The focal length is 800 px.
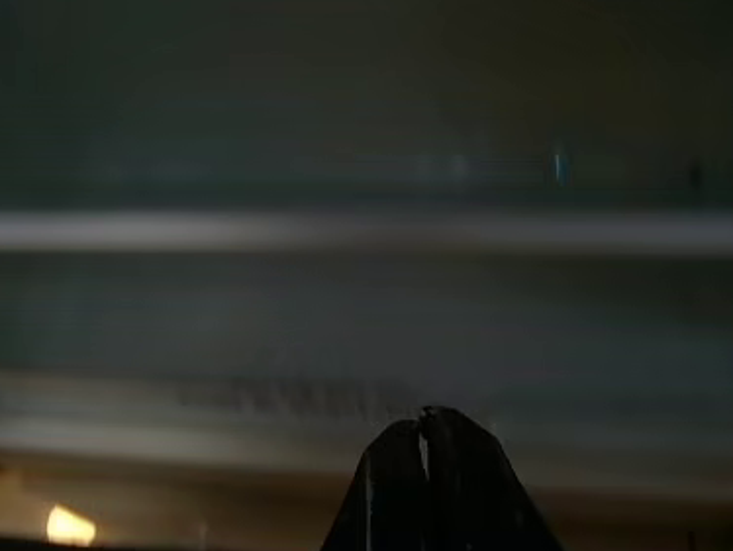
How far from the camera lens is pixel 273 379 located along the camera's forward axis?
0.455 m

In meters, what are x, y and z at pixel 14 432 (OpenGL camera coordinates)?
(-0.260, -0.116, -0.574)

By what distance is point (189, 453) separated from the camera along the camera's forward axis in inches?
21.40

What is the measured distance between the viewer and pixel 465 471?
85mm

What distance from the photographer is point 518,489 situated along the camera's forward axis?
83 millimetres

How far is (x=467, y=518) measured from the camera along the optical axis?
3.06 inches

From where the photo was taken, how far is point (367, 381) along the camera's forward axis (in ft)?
1.445

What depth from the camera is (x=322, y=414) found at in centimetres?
49.1

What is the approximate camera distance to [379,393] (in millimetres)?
451

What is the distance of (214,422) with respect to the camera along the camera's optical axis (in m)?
0.523
